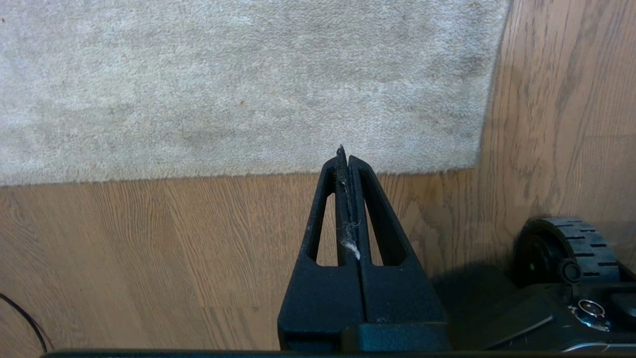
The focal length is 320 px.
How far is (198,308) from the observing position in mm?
634

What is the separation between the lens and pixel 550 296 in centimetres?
34.9

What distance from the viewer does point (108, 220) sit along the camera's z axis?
555 mm

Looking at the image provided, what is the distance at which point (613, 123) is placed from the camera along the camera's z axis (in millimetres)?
453

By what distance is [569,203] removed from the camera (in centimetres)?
51.1

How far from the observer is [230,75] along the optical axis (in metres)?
0.434

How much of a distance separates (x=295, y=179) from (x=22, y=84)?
0.408 m

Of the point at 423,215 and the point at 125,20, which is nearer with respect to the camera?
the point at 125,20

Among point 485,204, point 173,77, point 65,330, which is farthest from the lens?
point 65,330

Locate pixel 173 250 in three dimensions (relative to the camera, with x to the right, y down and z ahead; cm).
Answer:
(-26.1, 12.0, 57.7)

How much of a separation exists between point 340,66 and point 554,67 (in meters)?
0.285

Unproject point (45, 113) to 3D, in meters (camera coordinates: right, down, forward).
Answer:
(-0.400, -0.104, 0.468)

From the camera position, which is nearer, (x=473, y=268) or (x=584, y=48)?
(x=584, y=48)

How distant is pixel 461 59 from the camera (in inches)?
16.08

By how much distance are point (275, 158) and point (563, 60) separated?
0.412 meters

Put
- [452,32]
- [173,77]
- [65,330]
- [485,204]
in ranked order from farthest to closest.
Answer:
[65,330] > [485,204] > [173,77] > [452,32]

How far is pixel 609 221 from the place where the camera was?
0.523 m

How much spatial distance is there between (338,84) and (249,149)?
0.160m

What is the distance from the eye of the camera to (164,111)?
1.504 ft

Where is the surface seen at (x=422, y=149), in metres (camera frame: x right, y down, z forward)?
(0.146, -0.049, 0.455)

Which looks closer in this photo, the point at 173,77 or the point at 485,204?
the point at 173,77

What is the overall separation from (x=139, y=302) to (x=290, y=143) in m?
0.459

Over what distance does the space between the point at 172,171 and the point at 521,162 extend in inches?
21.08
